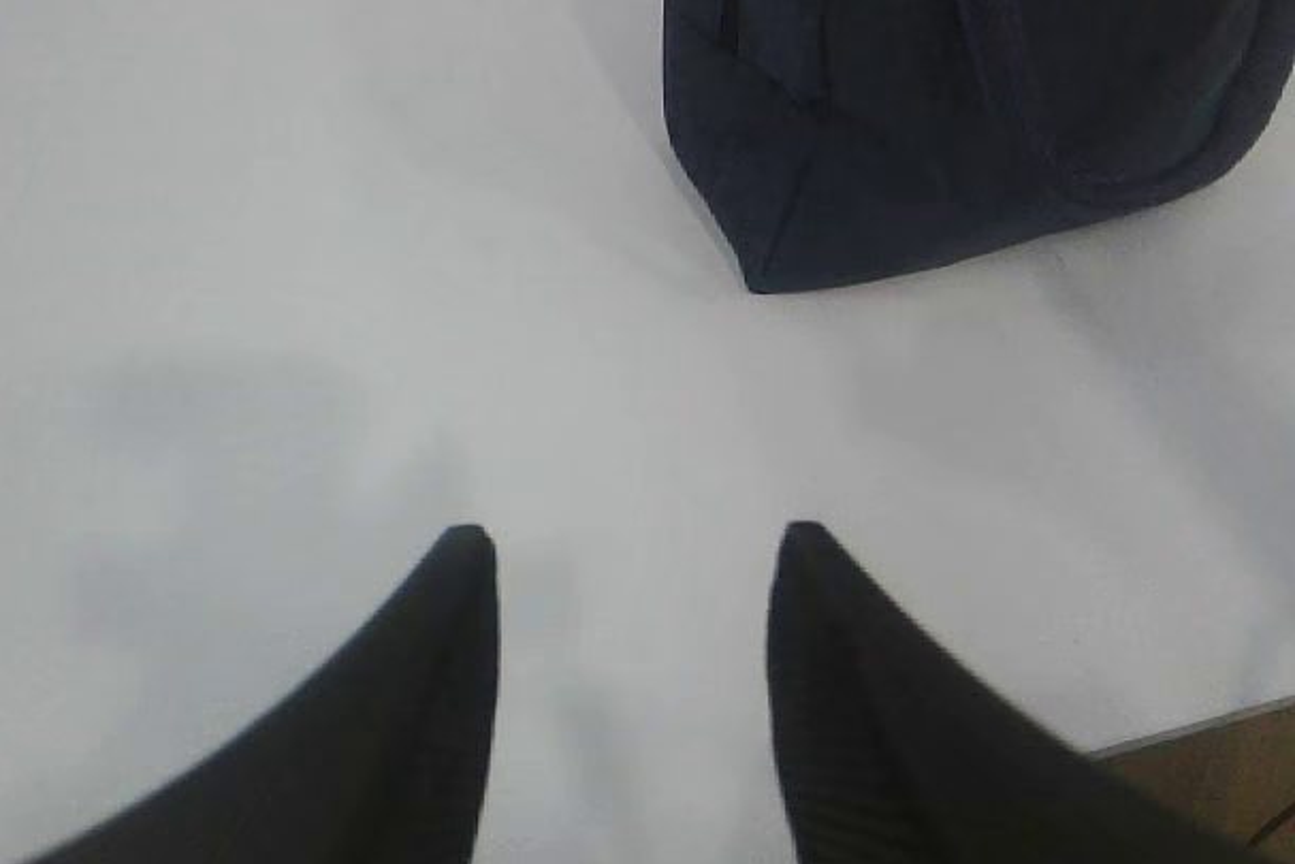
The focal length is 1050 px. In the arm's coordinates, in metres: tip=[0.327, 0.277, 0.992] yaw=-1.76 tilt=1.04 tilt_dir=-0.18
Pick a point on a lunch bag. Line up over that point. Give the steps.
Lunch bag: at (954, 45)
Going straight down, the gripper lands: below the image
Offset right in the image ≈ 0.100 m
Offset up in the image ≈ 0.220 m
Image right, in the arm's axes = (cos(yaw), sin(yaw)) = (cos(-1.76), sin(-1.76)) = (-0.188, -0.982)
Image up, in the arm's axes = (-sin(yaw), cos(yaw)) = (0.982, -0.188)
Move = offset right × image right + offset up × image up = 0.100 × (-0.188, -0.982) + 0.220 × (0.982, -0.188) = (0.197, -0.140) m
Target = tip + move = (0.327, 0.277) + (0.197, -0.140) = (0.524, 0.137) m
Distance to move = √(0.197² + (-0.140)²) = 0.242 m
Lined up to begin with (within 0.02 m)? 0.242 ≥ 0.02, so no
